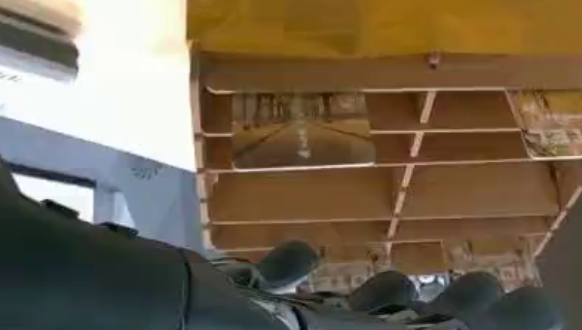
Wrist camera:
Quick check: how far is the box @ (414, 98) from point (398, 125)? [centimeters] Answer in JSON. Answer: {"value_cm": 1.6}
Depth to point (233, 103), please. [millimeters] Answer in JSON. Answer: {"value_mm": 279}
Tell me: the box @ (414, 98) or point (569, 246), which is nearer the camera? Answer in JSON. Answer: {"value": "box @ (414, 98)"}
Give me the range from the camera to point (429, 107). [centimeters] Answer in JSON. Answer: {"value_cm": 28.6}
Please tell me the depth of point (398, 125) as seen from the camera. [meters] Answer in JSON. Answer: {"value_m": 0.298}
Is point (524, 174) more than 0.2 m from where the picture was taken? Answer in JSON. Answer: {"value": true}
